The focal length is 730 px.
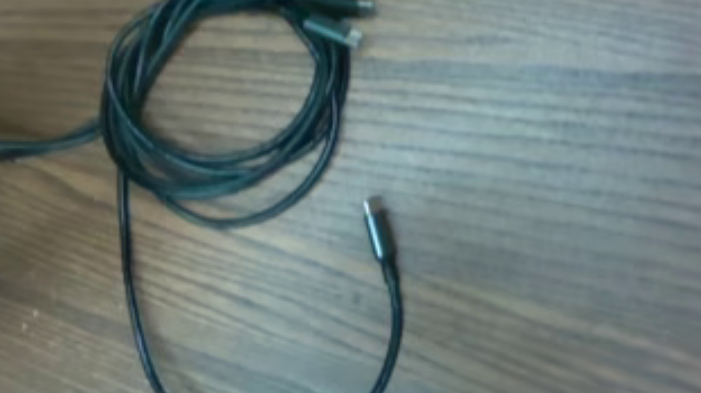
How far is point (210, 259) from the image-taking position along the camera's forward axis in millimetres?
383

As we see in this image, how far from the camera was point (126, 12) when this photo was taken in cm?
39.2

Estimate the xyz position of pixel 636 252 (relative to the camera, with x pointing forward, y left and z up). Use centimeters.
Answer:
(35.5, -12.7, -2.5)

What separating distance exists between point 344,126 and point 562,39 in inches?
4.34

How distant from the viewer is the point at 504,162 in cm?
36.3

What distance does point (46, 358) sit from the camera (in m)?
0.395

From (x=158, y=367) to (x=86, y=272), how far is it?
2.60 inches

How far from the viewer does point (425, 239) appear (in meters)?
0.368

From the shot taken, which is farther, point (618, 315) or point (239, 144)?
point (239, 144)

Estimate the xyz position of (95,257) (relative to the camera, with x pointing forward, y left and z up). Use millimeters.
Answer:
(392, 142, -34)

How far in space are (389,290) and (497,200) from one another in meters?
0.067

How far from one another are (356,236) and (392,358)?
6.1 centimetres

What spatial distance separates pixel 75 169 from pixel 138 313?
0.089 meters

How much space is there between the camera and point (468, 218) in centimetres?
36.5

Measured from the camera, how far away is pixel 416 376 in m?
0.367

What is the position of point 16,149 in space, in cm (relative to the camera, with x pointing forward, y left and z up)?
(39.7, 19.3, 2.7)

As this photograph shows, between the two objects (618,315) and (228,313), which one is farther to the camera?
(228,313)

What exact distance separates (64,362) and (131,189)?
106 millimetres

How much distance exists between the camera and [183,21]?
14.53 inches

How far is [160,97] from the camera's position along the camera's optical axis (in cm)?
38.7
